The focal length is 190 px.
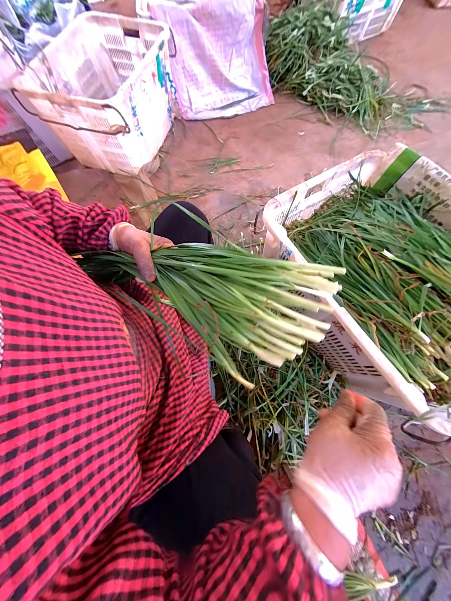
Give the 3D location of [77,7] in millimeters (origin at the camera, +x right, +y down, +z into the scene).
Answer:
(-803, -1592, 1040)

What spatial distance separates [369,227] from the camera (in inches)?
21.65

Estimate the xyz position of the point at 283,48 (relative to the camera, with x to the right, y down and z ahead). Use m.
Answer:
(0.400, -1.753, 1.330)

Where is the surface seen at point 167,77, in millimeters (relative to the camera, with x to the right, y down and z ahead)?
(-321, -1236, 1062)

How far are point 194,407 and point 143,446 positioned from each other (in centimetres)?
12.4

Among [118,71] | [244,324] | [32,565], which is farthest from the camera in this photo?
[118,71]

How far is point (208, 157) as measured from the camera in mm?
1174

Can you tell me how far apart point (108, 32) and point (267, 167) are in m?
1.138

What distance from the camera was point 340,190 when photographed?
0.706 meters

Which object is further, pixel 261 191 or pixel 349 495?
pixel 261 191

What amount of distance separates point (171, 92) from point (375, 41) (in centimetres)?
182.0

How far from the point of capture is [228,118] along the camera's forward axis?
131.7 cm

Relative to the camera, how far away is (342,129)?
4.084ft

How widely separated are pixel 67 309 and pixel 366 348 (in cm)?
54.1

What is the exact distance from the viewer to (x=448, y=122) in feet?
4.088

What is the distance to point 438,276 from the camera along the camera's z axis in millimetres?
454

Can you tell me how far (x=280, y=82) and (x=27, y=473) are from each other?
2.159 m

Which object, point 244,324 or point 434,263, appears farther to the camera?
point 434,263

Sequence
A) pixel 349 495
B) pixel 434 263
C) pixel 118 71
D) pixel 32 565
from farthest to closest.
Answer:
1. pixel 118 71
2. pixel 434 263
3. pixel 349 495
4. pixel 32 565

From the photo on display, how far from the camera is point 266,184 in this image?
42.88 inches

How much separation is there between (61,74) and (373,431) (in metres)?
1.779

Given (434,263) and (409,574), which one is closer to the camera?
(434,263)

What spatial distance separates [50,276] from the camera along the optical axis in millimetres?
201
